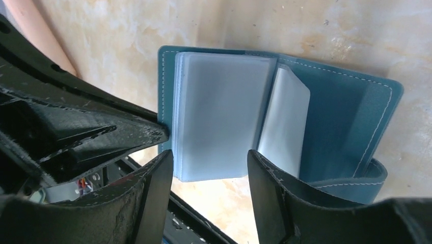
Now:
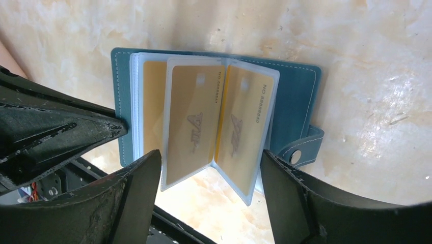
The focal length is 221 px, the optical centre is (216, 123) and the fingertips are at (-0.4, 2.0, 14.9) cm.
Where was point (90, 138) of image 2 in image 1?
[129, 142]
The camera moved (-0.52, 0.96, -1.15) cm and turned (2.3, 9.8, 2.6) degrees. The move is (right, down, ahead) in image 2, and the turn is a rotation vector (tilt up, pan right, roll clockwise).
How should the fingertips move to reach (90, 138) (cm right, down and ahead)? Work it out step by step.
In image 1: (129, 142)
Lens distortion: too large to triangulate
Depth by eye ≈ 16.4 cm
Right of the camera = (x - centre x) * depth / focal length = (90 - 216) * 16.4 / 221 = -9.4 cm
Down from the camera = (y - centre y) * depth / focal length = (138 - 123) * 16.4 / 221 = 1.1 cm
From the fingertips = (right, down, depth) - fingertips = (-9.4, 1.1, 16.4) - (-0.4, 2.0, 14.9) = (-9.0, -0.9, 1.5) cm
Is that point where the fingertips would close? no
